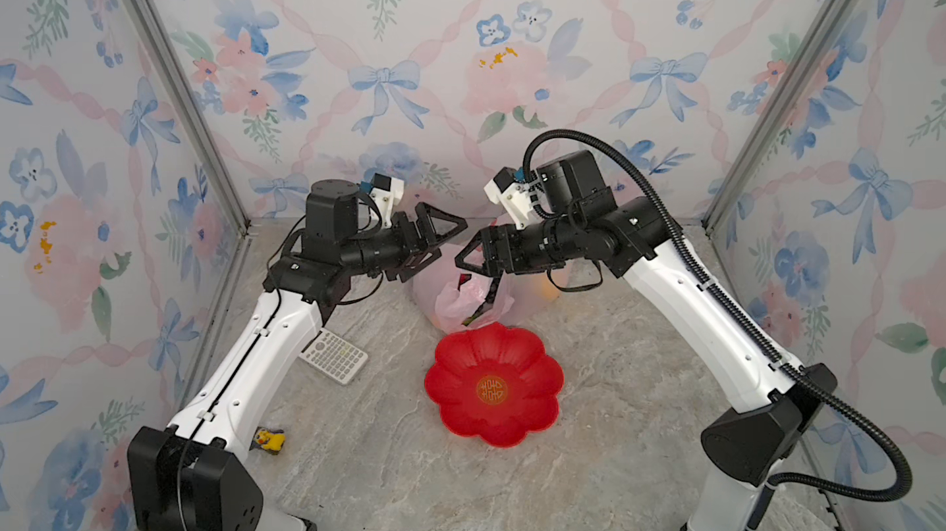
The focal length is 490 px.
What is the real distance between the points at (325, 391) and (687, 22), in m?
0.978
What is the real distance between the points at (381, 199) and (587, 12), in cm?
55.0
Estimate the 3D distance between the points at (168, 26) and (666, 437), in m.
1.186
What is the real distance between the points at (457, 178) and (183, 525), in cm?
92.2
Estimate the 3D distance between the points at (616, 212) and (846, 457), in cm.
71.3
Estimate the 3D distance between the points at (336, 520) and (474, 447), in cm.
25.9
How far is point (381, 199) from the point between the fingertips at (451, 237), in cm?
11.8
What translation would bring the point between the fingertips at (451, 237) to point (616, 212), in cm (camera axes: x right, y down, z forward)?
17.8, -1.2, -20.5
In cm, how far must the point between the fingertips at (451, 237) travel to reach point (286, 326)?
30.6
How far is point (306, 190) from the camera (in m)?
1.219
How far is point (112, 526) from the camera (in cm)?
79.7
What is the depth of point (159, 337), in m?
0.932
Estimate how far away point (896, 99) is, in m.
0.801
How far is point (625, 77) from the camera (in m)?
1.002
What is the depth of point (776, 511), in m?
0.817
